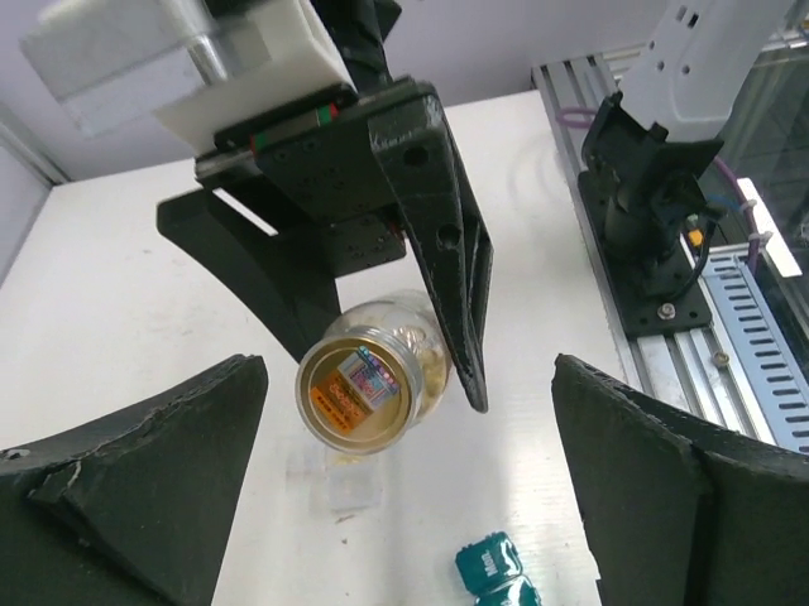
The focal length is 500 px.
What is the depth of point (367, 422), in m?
0.158
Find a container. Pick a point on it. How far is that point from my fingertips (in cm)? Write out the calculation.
Where the fingertips would meet: pixel (405, 368), depth ≈ 14.9 cm
Container: pixel (374, 375), depth ≈ 15.5 cm
Ahead = object depth - fingertip depth = 15.5 - 14.9 = 0.6 cm
Right of the fingertips ≈ -1.0 cm
Down from the fingertips ≈ 0.3 cm
Distance = sqrt(ahead^2 + right^2 + down^2) = sqrt(0.6^2 + (-1.0)^2 + 0.3^2) = 1.2 cm
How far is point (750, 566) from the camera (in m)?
0.064
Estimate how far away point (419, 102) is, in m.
0.144
